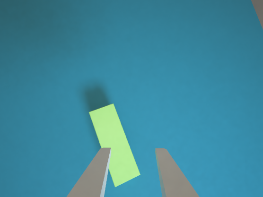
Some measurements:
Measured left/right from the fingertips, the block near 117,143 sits 2.0 cm left.
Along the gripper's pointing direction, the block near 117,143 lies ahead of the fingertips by 7.6 cm.
